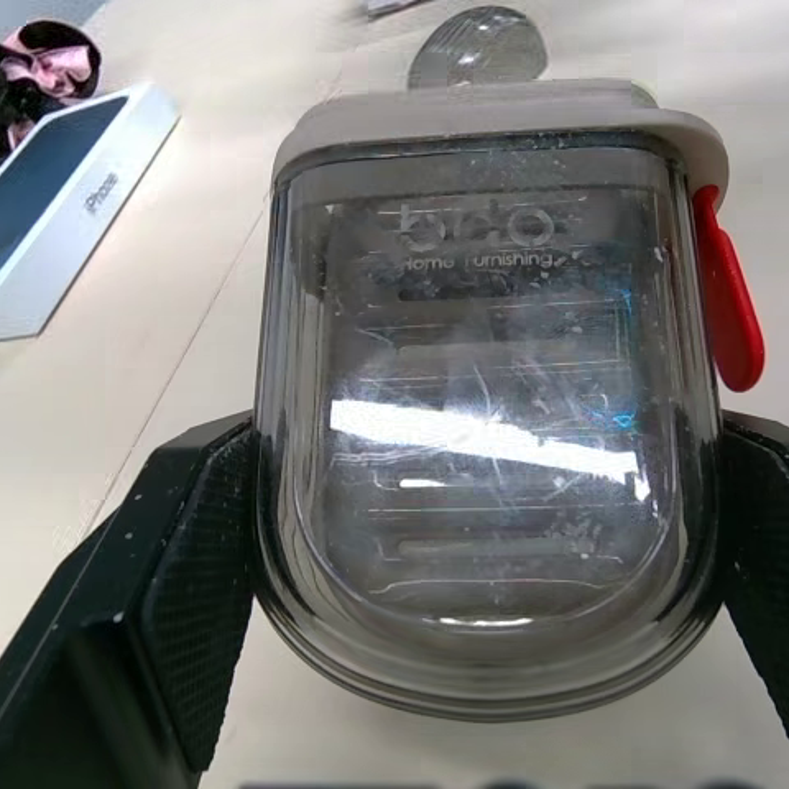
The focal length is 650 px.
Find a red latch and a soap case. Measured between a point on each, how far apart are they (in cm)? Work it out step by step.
Red latch: at (730, 304), depth ~ 9.6 cm
Soap case: at (487, 410), depth ~ 8.9 cm
Offset in the image plane ~ 4.0 cm
Depth offset = 9.6 - 8.9 = 0.7 cm
Straight-line distance = sqrt(offset in the image plane**2 + depth offset**2) = sqrt(4.0**2 + 0.7**2) = 4.1 cm
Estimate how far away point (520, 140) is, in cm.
9.2
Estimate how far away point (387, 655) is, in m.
0.080
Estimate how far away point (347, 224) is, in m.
0.095
